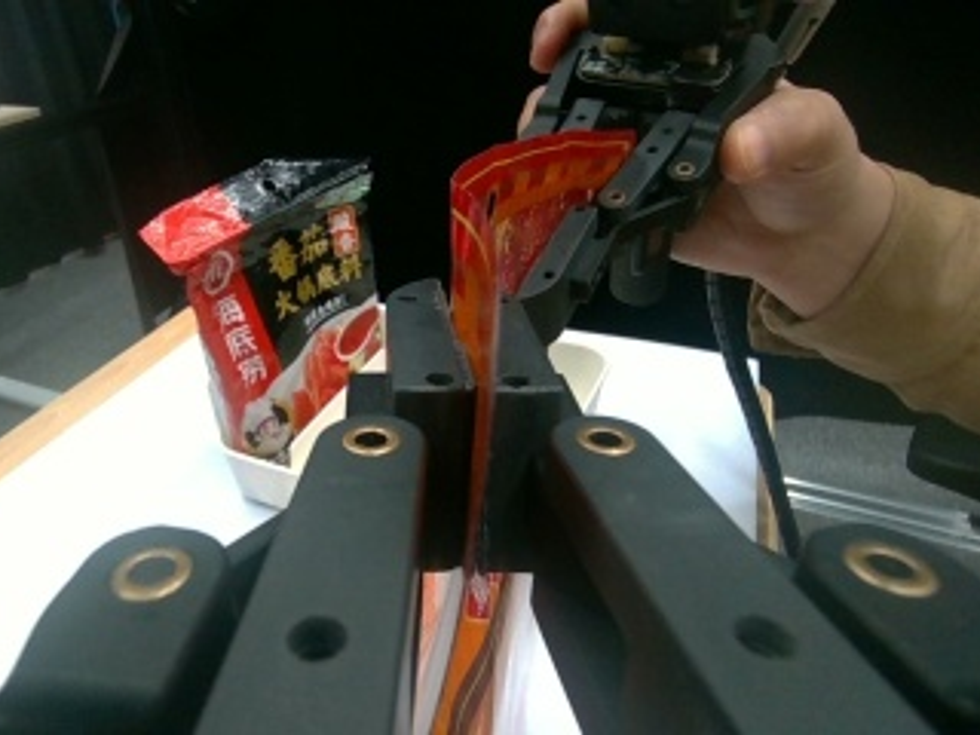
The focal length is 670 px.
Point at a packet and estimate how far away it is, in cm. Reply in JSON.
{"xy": [267, 243], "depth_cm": 40.2}
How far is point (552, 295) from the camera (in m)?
0.179
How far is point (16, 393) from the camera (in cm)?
174.5
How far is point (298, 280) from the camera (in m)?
0.425
